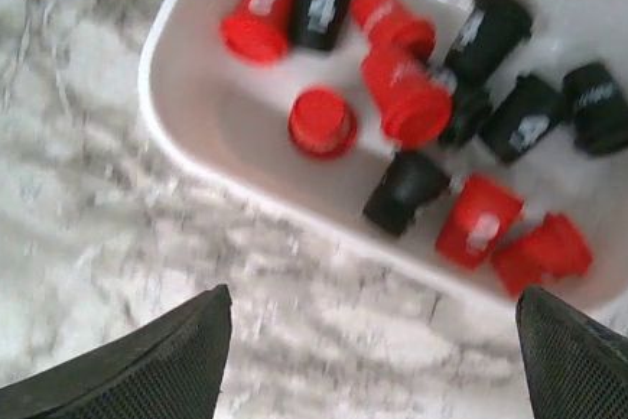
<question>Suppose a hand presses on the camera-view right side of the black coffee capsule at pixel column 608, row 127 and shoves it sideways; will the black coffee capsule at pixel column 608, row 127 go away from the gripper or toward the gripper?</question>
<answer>Toward the gripper</answer>
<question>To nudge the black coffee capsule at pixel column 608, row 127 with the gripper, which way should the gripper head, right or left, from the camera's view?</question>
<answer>Right</answer>
